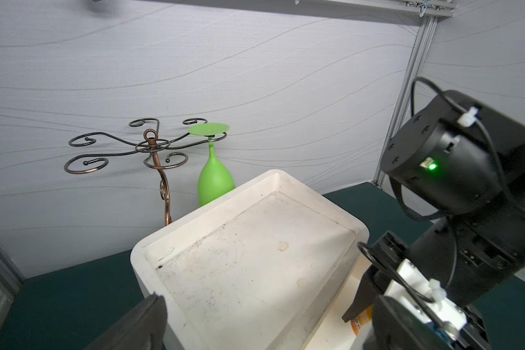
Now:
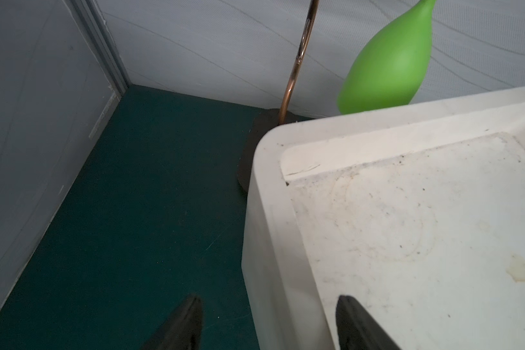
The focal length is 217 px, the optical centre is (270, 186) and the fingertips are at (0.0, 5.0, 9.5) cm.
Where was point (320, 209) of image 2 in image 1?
[181, 269]
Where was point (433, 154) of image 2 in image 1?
[240, 216]
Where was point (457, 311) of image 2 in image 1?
[255, 277]
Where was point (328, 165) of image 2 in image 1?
[181, 246]
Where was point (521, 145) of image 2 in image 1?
[282, 193]
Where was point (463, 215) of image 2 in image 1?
[254, 234]
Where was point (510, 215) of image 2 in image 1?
[275, 224]
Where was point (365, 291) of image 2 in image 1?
[210, 291]
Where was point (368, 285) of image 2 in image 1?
[211, 288]
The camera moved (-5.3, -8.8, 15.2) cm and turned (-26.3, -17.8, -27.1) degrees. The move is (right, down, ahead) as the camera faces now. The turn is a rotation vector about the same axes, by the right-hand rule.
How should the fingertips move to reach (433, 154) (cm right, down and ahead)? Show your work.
In image 1: (240, 216)
Lens distortion: small
Without the rotation = (240, 216) rotated by (26.3, 17.8, 27.1) degrees = (321, 115)
Shift in x = 321 − 433 = -112 px
Pixels from centre = 321 − 270 = 51 px
Depth = (focal length × move right − pixels from centre × move ahead) / shift = (217 × (-5.3) − 51 × 15.2) / (-112) = (-1150.1 − 775.2) / (-112) = -1925.3 / (-112) = 17.2 cm
Right of the camera ≈ 13.0 cm
Down from the camera ≈ -2.3 cm
Offset = (right, down, depth) − fingertips = (13.0, -2.3, 17.2) − (0.0, 5.0, 9.5) = (13.0, -7.3, 7.7) cm
Between the fingers? no
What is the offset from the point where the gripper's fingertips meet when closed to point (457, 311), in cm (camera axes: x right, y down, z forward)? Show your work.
In image 1: (255, 277)
Lens distortion: small
Without the rotation = (255, 277) rotated by (26.3, 17.8, 27.1) degrees = (306, 176)
Shift in x = 306 − 457 = -151 px
Pixels from centre = 306 − 270 = 36 px
Depth = (focal length × move right − pixels from centre × move ahead) / shift = (217 × (-5.3) − 36 × 15.2) / (-151) = (-1150.1 − 547.2) / (-151) = -1697.3 / (-151) = 11.2 cm
Right of the camera ≈ 9.7 cm
Down from the camera ≈ 6.1 cm
Offset = (right, down, depth) − fingertips = (9.7, 6.1, 11.2) − (0.0, 5.0, 9.5) = (9.7, 1.1, 1.7) cm
Between the fingers? no
